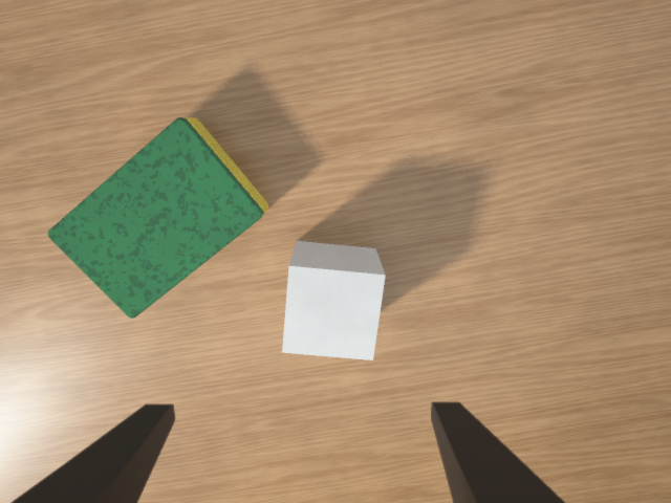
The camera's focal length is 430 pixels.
How far apart are the sponge at (x=159, y=217) and the cube at (x=332, y=301) in real space, point to point?
A. 171 millimetres
B. 114 millimetres
Answer: B. 114 millimetres
The cube at (x=332, y=301) is how far from the camera?
A. 124 millimetres
B. 247 millimetres
Answer: B. 247 millimetres
Check if the spot at pixel (x=518, y=319) is closer to camera than the sponge at (x=159, y=217).
A. Yes
B. No
Answer: B. No
